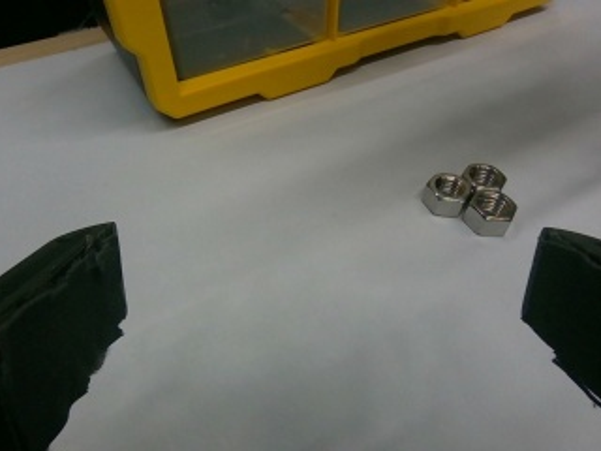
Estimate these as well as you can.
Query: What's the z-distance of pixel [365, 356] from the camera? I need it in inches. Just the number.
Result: 6.3
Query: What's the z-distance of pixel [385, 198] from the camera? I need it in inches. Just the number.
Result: 8.7
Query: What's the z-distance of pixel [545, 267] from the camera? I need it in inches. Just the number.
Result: 3.2
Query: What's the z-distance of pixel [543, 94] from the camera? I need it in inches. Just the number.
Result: 11.5
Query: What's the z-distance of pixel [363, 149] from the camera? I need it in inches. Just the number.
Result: 9.8
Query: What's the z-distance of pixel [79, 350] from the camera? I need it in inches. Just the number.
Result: 2.9
